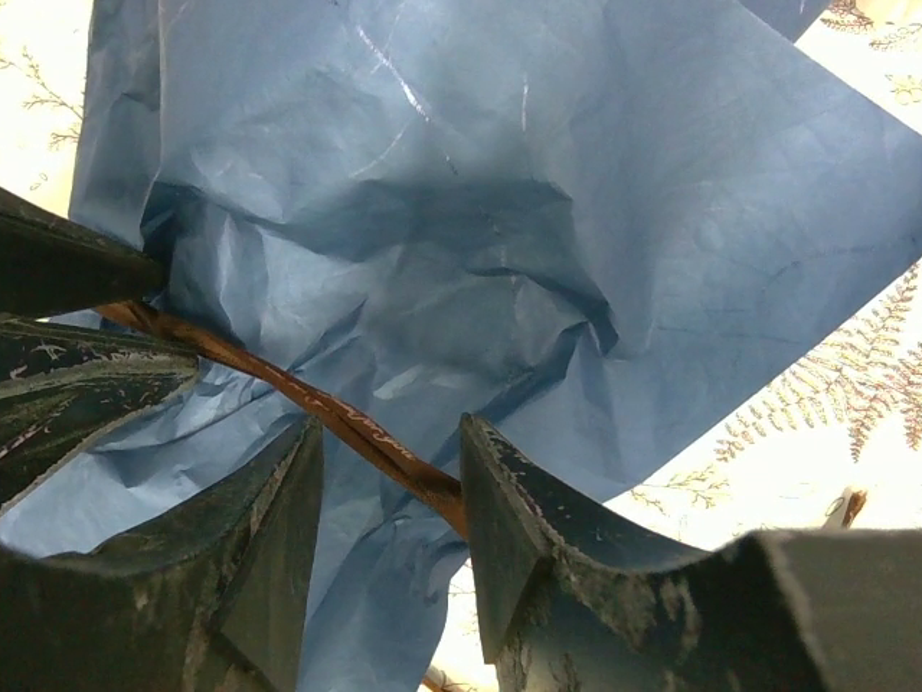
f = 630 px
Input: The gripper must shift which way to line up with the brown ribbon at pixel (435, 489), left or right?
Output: right
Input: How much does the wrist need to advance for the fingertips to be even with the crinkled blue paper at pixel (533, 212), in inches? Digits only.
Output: 1.3
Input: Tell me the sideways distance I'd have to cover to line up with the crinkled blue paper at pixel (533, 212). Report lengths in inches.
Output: 1.3 to the right
